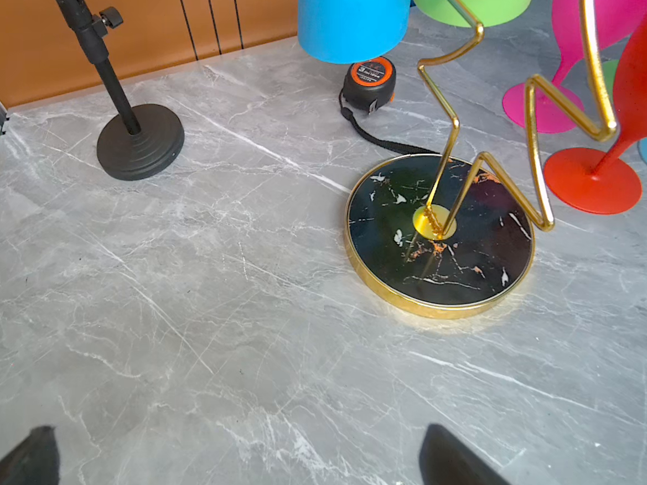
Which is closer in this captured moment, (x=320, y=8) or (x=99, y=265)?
(x=320, y=8)

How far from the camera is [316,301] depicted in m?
0.344

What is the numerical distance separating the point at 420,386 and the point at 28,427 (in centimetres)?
32.9

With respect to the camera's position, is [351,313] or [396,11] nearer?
[396,11]

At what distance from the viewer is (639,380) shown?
0.327 metres

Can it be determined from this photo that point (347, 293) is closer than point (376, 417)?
No

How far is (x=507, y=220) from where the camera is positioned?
366 millimetres

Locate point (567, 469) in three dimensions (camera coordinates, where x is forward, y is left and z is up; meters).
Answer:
(0.296, -0.157, -0.142)

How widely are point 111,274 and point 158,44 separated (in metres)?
0.349

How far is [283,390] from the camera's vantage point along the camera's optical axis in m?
0.306

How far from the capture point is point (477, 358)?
328 millimetres

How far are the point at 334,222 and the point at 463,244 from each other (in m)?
0.114

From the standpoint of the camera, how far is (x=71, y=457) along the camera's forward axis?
0.270 metres

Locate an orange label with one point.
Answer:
(371, 71)

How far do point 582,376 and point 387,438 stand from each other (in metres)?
0.151

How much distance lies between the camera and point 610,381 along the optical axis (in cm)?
32.6

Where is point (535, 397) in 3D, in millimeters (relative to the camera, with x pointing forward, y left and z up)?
(317, -149, -106)

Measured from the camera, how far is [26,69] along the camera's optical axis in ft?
1.535
